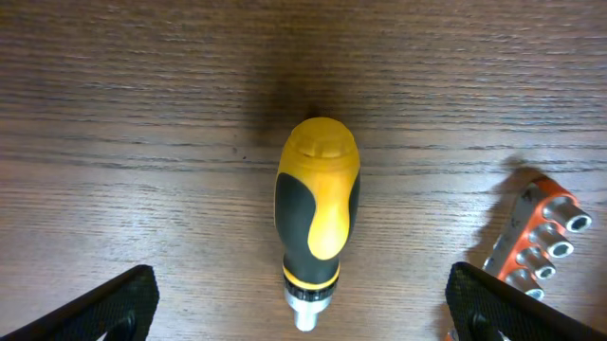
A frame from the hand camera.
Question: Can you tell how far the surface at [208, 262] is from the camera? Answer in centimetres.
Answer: 15.1 cm

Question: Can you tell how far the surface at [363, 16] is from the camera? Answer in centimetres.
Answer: 9.9 cm

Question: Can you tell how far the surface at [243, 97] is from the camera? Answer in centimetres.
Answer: 11.2 cm

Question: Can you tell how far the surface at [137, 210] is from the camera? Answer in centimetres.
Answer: 13.7 cm

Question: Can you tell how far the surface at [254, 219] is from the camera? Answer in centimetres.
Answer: 13.8 cm

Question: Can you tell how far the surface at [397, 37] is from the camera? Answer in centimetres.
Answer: 10.2 cm

